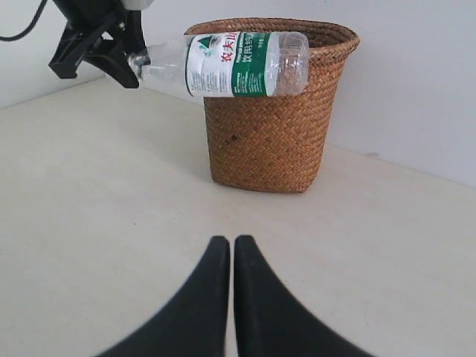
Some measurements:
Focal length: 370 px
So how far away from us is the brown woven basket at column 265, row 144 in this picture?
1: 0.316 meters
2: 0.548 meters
2
